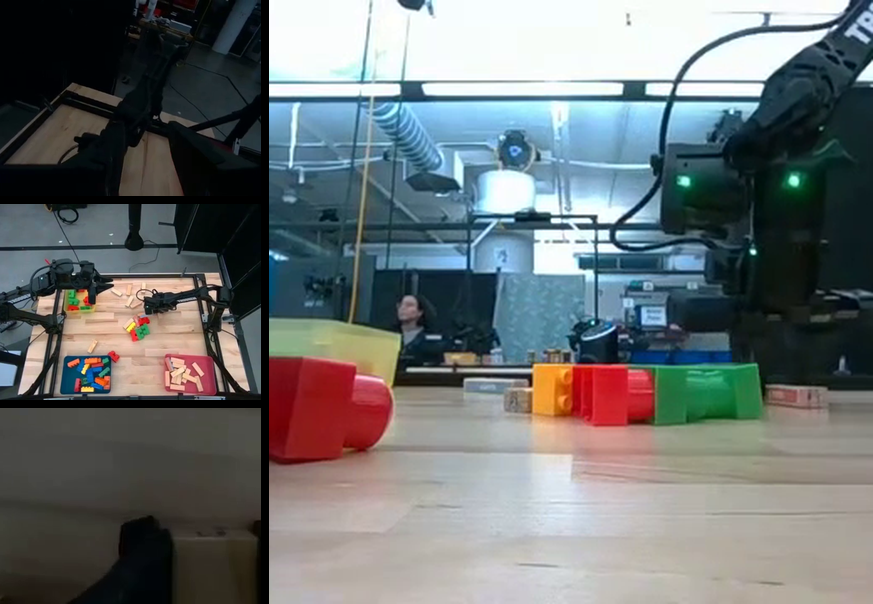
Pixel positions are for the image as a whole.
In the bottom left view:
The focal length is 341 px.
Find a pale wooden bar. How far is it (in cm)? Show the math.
Location: (210, 574)
Endpoints: (175, 595), (256, 595)
Span in pixels = 256 − 175 = 81 px
Physical span ≈ 2.2 cm
Distance from the camera = focal length × physical span / span in pixels = 341 × 2.2 / 81 = 9.3 cm
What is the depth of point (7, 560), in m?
0.096
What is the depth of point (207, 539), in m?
0.093
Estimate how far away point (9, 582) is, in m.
0.098
